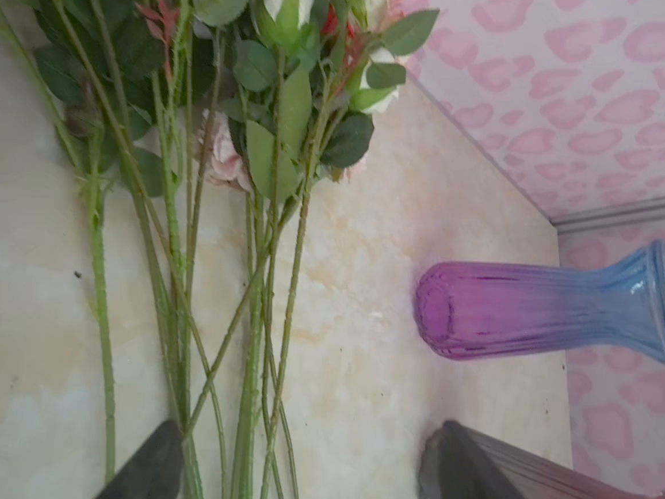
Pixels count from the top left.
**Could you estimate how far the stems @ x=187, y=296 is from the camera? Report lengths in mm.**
254 mm

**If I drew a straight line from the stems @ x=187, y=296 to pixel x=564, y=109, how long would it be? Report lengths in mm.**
607 mm

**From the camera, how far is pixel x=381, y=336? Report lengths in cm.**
41.4 cm

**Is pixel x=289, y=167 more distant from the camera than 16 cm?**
yep

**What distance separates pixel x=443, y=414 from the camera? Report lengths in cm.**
47.5 cm

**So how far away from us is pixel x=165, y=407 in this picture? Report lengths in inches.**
9.9 in

